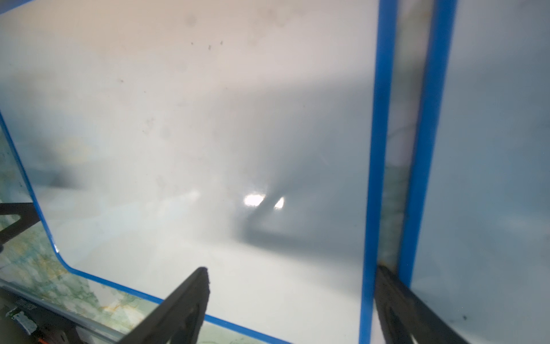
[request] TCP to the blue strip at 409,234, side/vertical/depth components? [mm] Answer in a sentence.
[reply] To bring the fingertips to the blue strip at 409,234, the gripper must move 57 mm right, 23 mm up and 5 mm forward.
